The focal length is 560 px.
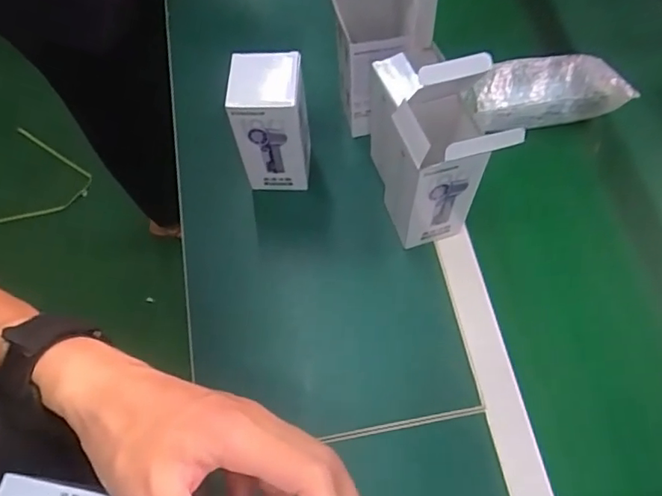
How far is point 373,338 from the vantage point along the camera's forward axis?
30.24 inches

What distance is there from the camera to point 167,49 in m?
0.871

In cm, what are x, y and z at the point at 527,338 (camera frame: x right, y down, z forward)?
(27.3, 12.6, 78.3)

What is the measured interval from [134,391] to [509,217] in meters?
0.585

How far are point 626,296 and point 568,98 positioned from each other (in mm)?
259

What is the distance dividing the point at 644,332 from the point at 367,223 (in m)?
0.375

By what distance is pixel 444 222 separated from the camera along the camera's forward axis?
2.097 feet

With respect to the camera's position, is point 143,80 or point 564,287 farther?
point 143,80

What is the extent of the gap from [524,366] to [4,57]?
1.743m

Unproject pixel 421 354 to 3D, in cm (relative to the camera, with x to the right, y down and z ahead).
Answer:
(11.9, 14.0, 74.0)

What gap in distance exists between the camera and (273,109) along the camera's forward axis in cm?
57.4

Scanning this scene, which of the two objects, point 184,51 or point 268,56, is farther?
point 184,51

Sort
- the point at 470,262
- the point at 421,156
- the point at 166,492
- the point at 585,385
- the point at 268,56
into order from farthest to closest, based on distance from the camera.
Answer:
1. the point at 585,385
2. the point at 470,262
3. the point at 268,56
4. the point at 421,156
5. the point at 166,492

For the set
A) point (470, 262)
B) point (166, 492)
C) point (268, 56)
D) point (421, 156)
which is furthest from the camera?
point (470, 262)

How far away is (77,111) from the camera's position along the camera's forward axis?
95.6 centimetres

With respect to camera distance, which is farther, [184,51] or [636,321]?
[184,51]

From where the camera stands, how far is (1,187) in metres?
1.656

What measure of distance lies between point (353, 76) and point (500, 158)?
244mm

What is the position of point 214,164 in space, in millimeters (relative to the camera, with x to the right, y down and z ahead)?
(-187, -134, 905)

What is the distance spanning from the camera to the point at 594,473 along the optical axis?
0.746 m

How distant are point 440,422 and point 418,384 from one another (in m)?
0.154

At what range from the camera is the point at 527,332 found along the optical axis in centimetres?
78.0

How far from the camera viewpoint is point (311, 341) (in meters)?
0.799
